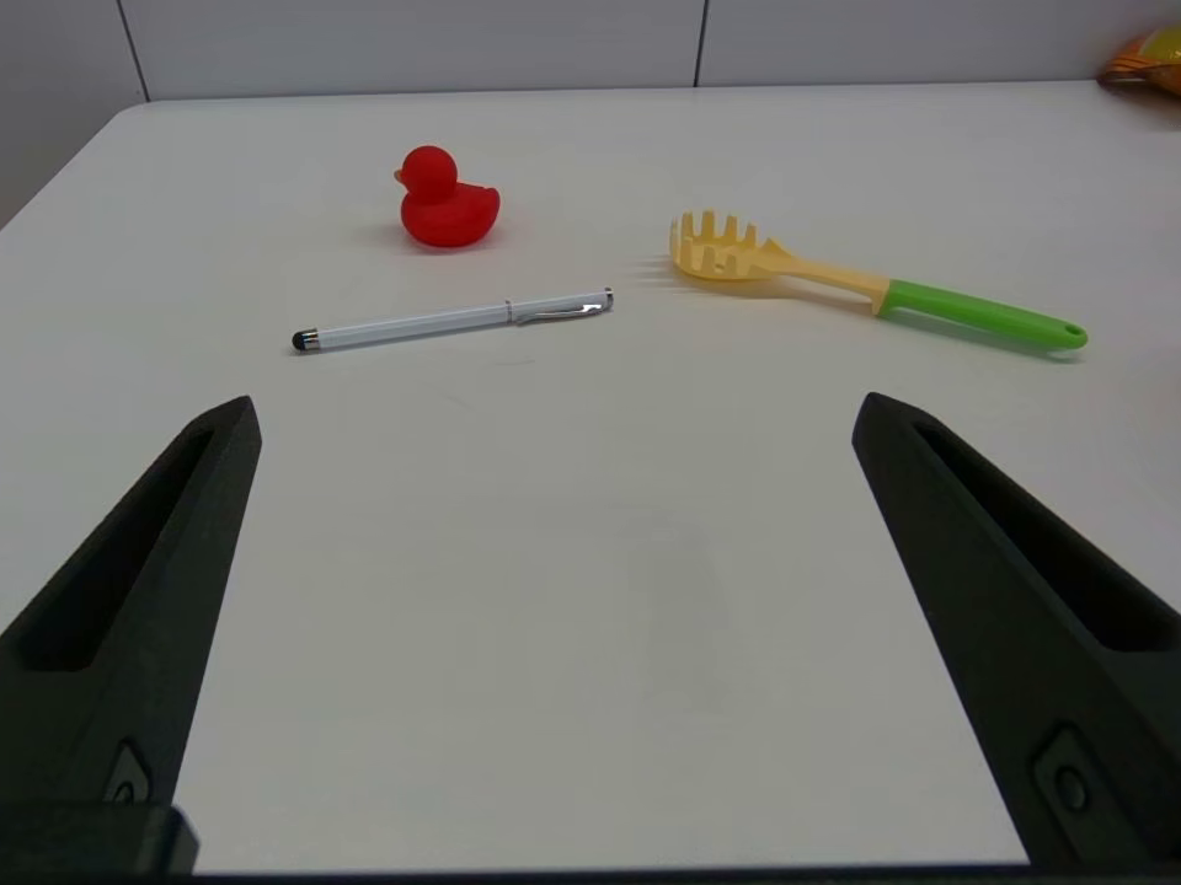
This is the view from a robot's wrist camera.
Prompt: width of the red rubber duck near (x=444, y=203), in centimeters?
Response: 3.7

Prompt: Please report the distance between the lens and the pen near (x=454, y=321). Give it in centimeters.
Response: 34.3

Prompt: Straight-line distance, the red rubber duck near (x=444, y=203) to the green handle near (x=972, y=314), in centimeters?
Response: 24.2

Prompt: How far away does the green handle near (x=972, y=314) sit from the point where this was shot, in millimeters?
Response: 326

